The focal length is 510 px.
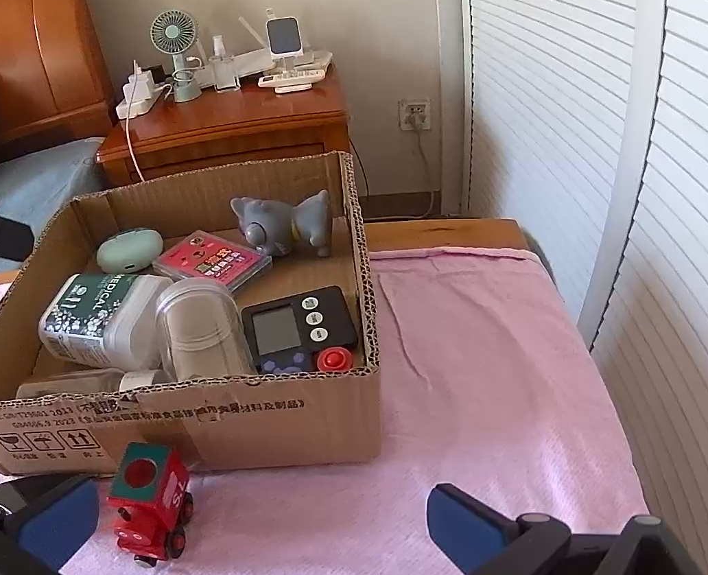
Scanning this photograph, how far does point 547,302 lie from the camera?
14.63 inches

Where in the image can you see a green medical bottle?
(94, 316)

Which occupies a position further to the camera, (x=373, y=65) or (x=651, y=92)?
(x=373, y=65)

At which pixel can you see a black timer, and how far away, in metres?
(303,326), 0.323 metres

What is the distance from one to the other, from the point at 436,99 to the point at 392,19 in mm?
245

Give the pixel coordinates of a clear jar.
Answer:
(204, 326)

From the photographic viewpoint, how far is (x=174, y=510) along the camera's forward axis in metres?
0.227

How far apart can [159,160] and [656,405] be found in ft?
2.905

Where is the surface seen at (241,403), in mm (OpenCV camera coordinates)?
(-52, 54, 231)

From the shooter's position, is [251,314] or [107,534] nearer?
[107,534]

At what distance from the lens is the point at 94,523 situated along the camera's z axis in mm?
104

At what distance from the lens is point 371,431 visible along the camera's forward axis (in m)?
0.253

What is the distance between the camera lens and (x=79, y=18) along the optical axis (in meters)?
0.878

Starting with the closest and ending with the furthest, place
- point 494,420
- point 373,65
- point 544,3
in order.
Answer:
point 494,420 → point 544,3 → point 373,65

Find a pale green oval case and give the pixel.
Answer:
(130,250)

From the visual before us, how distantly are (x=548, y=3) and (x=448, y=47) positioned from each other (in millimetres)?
520

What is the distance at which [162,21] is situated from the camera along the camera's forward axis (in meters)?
0.933

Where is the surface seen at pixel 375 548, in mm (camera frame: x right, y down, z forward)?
(15, 130, 234)

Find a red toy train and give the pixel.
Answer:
[150,502]

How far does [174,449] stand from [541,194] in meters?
0.840

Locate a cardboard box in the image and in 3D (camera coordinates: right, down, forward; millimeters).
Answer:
[214, 423], at (-68, 67, 238)

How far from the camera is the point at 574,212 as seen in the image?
76.9cm

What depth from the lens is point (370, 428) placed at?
0.822 ft
